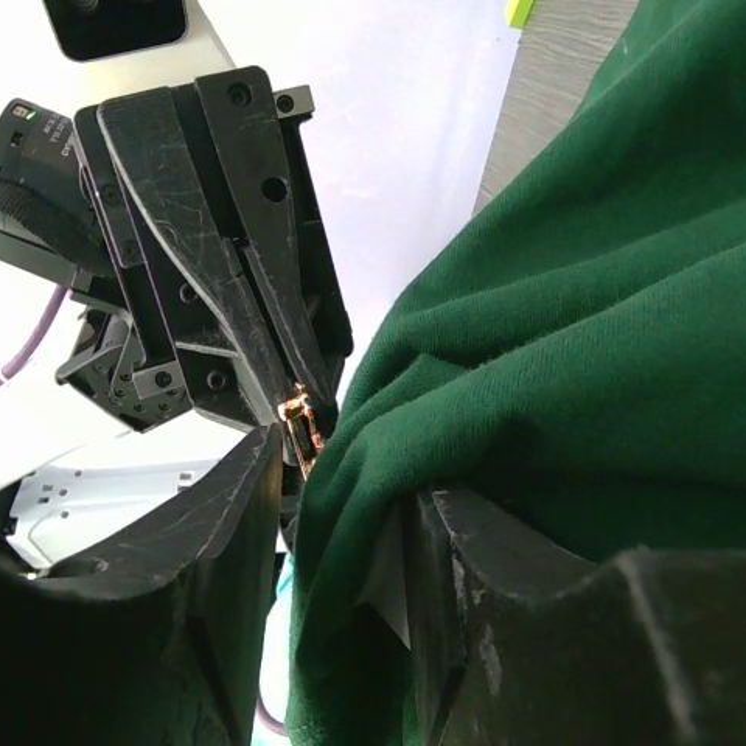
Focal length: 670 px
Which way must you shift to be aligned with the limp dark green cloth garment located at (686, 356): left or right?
right
